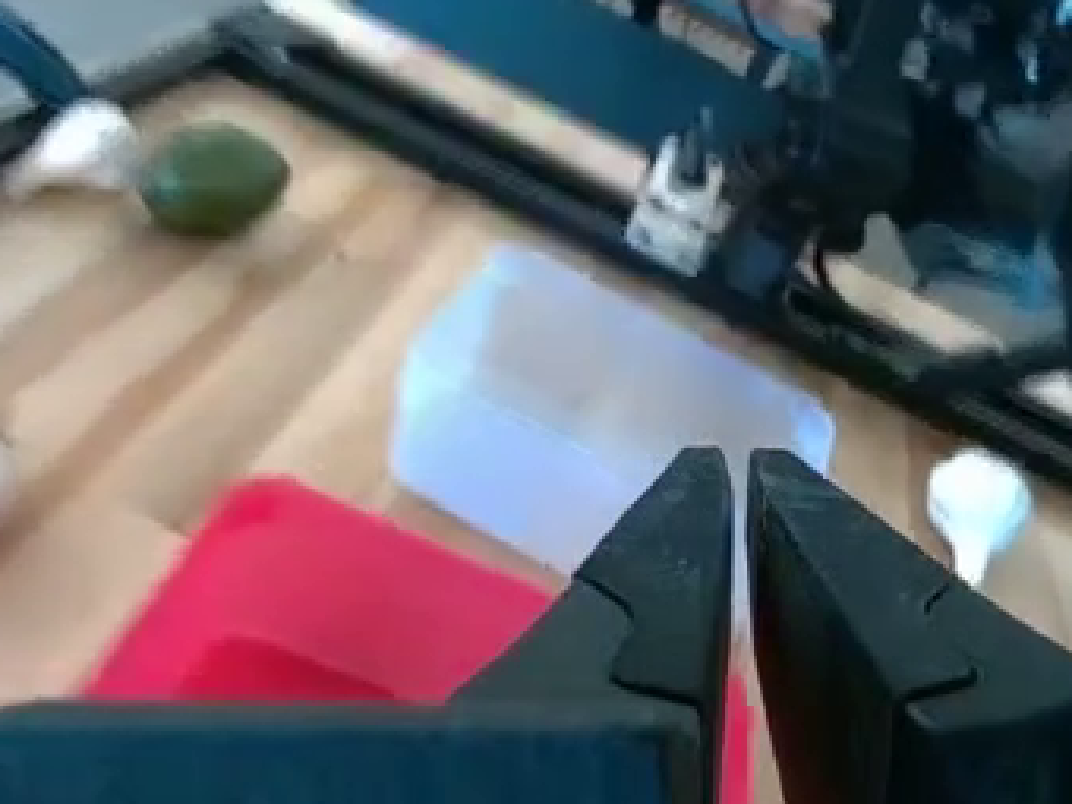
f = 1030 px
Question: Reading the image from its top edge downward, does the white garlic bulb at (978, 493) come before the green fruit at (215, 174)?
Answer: no

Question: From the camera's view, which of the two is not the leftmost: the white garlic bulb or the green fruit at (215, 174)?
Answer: the white garlic bulb

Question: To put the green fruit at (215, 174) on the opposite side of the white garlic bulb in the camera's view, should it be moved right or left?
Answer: right

